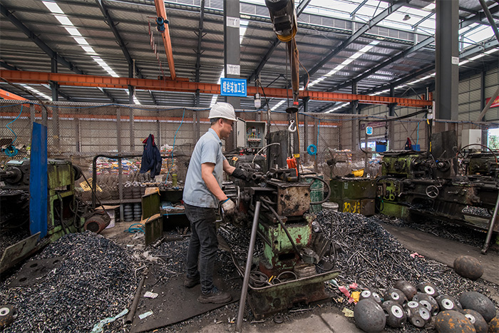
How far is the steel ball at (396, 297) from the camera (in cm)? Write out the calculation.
Edge pixels: (384, 293), (406, 299)
Physical size ≈ 21.9 cm
Size in pixels = √((406 − 384)² + (299 − 293)²) = 23 px
Focal length ≈ 220 px
Distance = focal length × physical size ÷ size in pixels = 220 × 21.9 ÷ 23 = 209.5 cm
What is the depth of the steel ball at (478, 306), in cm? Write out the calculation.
Edge pixels: (460, 294), (495, 315)
Physical size ≈ 35.9 cm
Size in pixels = √((495 − 460)² + (315 − 294)²) = 41 px
Distance = focal length × physical size ÷ size in pixels = 220 × 35.9 ÷ 41 = 192.6 cm
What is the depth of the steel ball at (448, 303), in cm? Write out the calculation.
Edge pixels: (435, 298), (461, 309)
Physical size ≈ 25.0 cm
Size in pixels = √((461 − 435)² + (309 − 298)²) = 28 px
Distance = focal length × physical size ÷ size in pixels = 220 × 25.0 ÷ 28 = 196.4 cm
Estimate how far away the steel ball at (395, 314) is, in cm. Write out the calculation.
Edge pixels: (393, 301), (393, 328)
Physical size ≈ 22.7 cm
Size in pixels = 328 − 301 = 27 px
Distance = focal length × physical size ÷ size in pixels = 220 × 22.7 ÷ 27 = 185.0 cm
